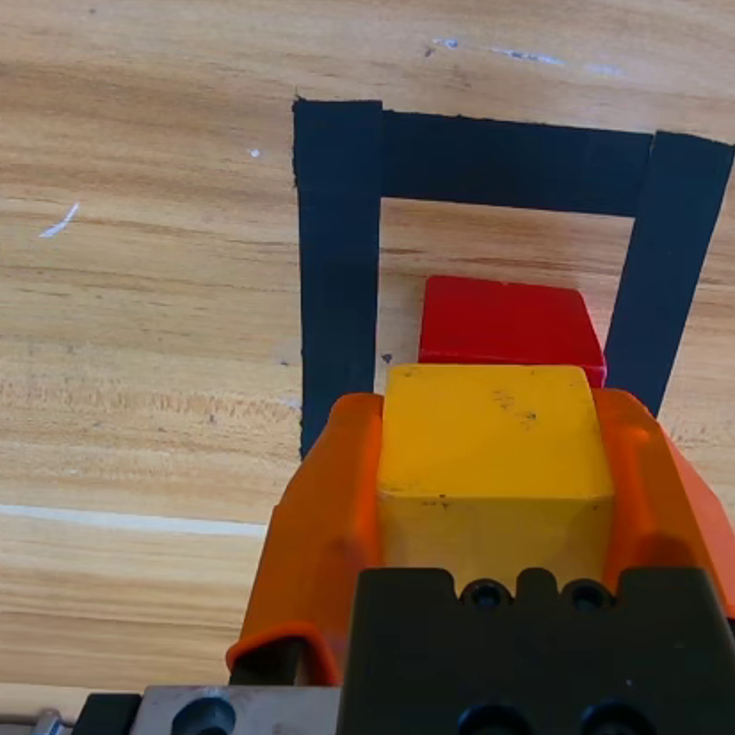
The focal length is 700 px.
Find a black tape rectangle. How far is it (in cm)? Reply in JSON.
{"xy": [509, 164], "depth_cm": 16.4}
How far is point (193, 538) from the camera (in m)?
0.226
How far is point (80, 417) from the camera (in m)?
0.202
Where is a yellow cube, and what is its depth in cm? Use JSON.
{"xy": [495, 456], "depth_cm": 12.6}
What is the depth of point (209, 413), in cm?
20.1
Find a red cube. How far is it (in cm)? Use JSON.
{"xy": [506, 323], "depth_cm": 16.0}
